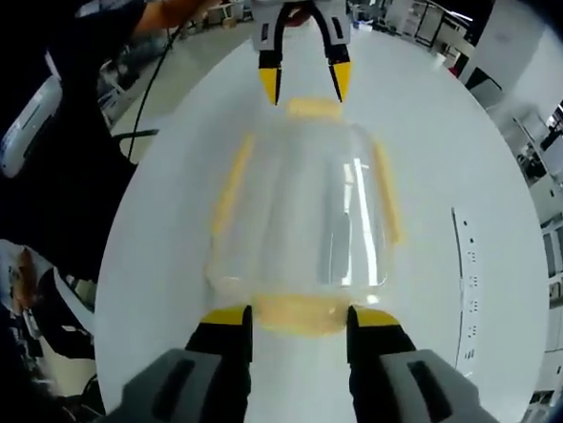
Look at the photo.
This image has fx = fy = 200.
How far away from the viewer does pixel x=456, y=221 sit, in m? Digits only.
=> 0.248
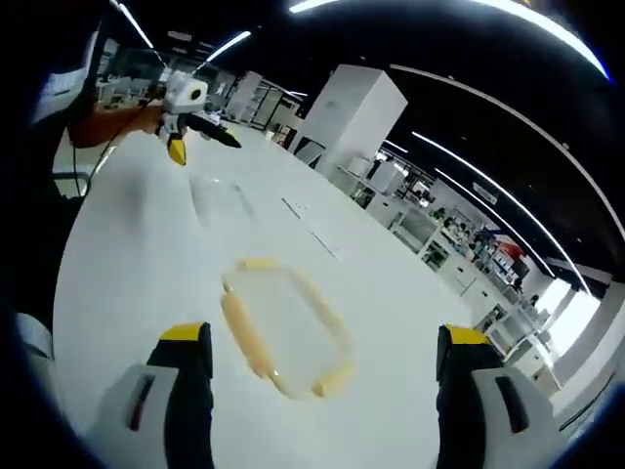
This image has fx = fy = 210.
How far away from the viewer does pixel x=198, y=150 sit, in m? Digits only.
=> 0.637
